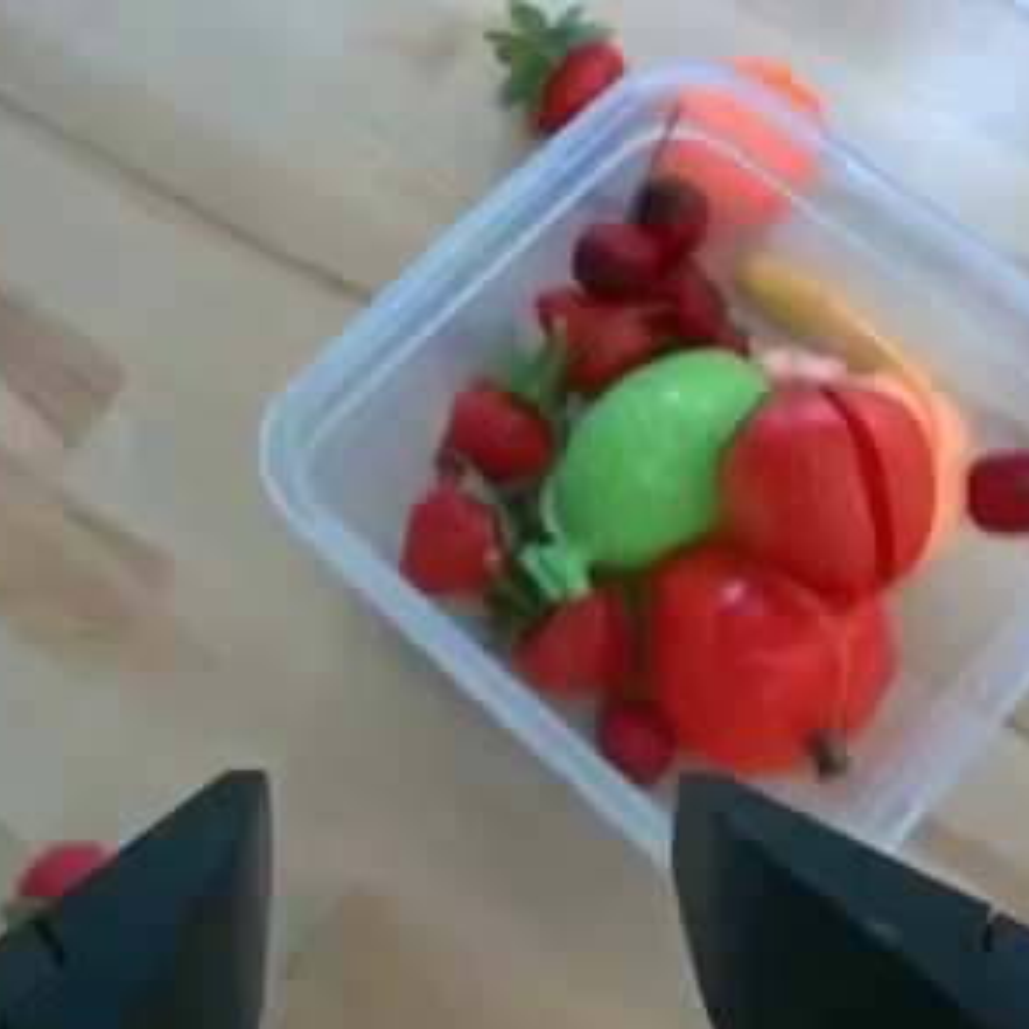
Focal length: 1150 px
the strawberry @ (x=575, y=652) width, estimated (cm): 2.7
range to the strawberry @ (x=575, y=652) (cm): 28.9
